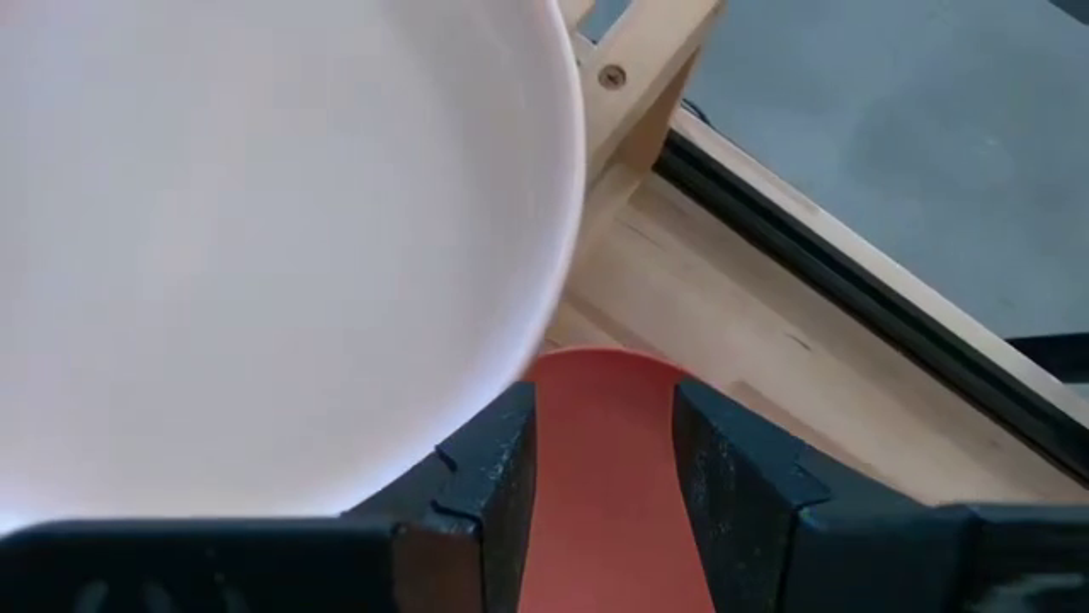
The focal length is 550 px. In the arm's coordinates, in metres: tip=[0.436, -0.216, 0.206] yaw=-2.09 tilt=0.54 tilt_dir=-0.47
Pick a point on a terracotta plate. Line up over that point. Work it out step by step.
Terracotta plate: pixel (599, 446)
Going straight down, the gripper lands at: (585, 406)
Gap right in the picture ~ 0.007 m
Gap up in the picture ~ -0.022 m
Picture right, in the arm's axes = (cos(yaw), sin(yaw)) = (cos(-2.09), sin(-2.09)) = (-0.496, -0.868)
Picture up, in the arm's axes = (-sin(yaw), cos(yaw)) = (0.868, -0.496)
Move = gap right * picture right + gap up * picture up = 0.007 * (-0.496, -0.868) + (-0.022) * (0.868, -0.496) = (-0.023, 0.005) m
Target = tip + move = (0.436, -0.216) + (-0.023, 0.005) = (0.413, -0.211) m
Length of the move = sqrt((-0.023)**2 + 0.005**2) = 0.024 m
Already lined up (within 0.02 m)? 0.024 >= 0.02, so no
